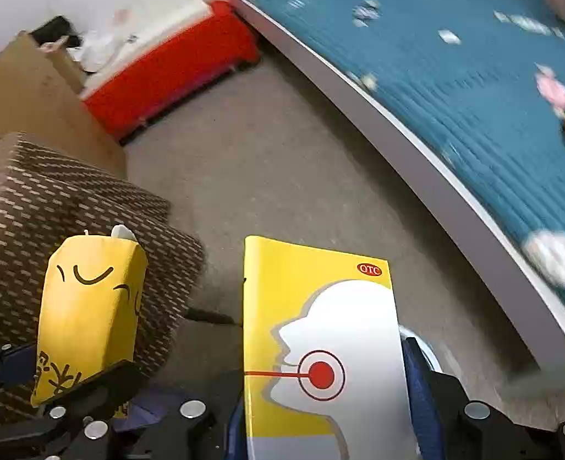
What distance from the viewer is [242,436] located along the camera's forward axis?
7.6 centimetres

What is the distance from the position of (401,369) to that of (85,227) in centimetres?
31.1

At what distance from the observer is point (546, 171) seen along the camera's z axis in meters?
0.347

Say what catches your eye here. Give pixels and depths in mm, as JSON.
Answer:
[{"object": "bed", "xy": [472, 103], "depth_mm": 450}, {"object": "yellow-and-white medicine box", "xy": [324, 379], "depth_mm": 89}]

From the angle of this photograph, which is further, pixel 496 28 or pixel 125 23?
pixel 125 23

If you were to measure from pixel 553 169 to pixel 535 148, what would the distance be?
0.044 m

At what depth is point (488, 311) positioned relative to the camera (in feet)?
2.190

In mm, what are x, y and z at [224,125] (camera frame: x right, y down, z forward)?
(-245, -423, 1327)

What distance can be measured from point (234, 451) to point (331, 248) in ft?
2.739

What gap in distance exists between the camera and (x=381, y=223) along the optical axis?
2.882 feet

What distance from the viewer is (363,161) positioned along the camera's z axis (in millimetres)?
1002

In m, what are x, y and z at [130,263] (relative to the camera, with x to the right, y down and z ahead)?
(-0.077, 0.015, 0.157)

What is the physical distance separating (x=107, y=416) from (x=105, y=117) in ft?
5.135

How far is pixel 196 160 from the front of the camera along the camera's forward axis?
1.271 metres

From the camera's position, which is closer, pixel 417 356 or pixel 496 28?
pixel 417 356

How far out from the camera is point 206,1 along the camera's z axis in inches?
53.99

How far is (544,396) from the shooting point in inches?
20.36

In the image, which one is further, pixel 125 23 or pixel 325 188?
pixel 125 23
